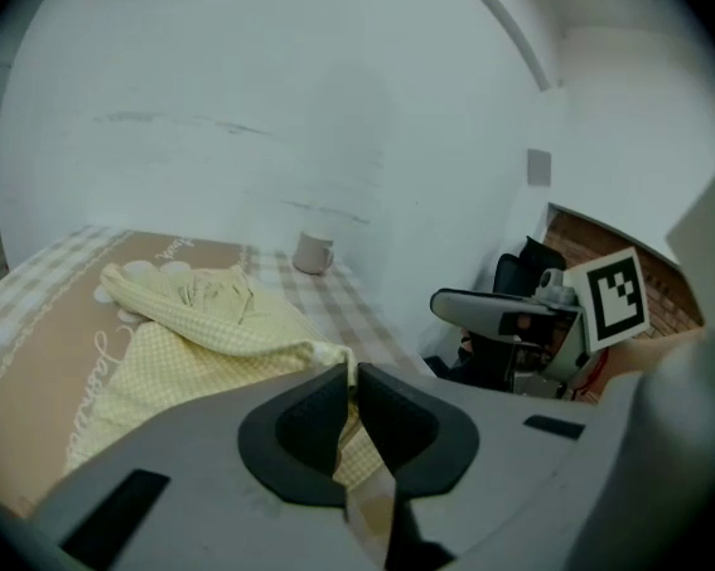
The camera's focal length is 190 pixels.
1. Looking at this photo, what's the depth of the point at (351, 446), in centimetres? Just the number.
15.3
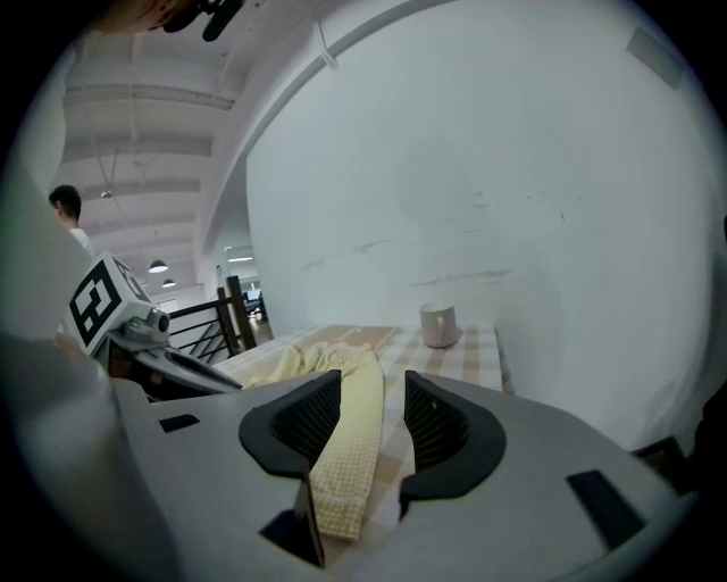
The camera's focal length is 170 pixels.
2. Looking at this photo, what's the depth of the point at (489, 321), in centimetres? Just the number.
40.1
